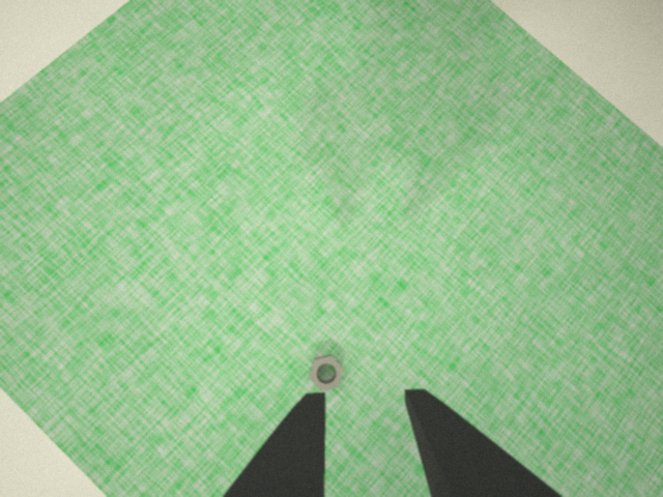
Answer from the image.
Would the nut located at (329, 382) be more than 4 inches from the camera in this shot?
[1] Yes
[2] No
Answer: 1
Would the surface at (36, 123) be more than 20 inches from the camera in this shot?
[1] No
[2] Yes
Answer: 1
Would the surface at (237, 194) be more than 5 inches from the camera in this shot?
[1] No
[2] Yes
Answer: 2
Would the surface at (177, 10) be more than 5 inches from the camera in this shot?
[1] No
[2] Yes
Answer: 2
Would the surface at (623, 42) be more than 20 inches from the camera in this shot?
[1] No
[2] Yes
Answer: 1
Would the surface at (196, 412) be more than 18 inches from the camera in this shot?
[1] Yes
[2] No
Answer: 2
